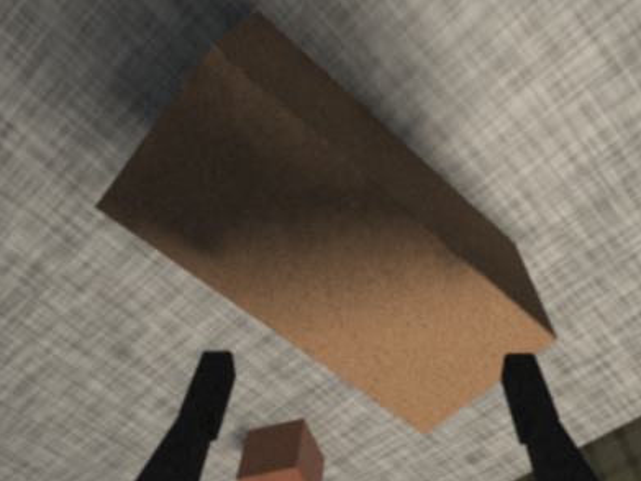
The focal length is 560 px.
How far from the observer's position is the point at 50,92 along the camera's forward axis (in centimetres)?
26.4

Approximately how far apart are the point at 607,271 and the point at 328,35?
7.17 inches

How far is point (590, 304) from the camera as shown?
0.29m

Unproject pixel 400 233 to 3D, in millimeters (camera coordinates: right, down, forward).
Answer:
(28, -2, 194)

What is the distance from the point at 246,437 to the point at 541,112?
254 mm

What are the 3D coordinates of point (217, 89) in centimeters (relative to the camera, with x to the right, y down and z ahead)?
(-3.1, -4.6, 17.6)

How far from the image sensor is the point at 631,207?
265 mm

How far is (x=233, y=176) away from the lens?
0.622 ft

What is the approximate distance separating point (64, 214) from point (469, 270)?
207 millimetres

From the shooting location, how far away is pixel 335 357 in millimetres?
223

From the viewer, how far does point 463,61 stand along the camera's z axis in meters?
0.24

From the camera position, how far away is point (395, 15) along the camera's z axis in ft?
0.77

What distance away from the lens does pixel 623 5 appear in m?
0.22

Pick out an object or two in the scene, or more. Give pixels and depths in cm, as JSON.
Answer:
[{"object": "box", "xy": [328, 229], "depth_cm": 19.6}, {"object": "block", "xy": [281, 470], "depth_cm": 31.8}]
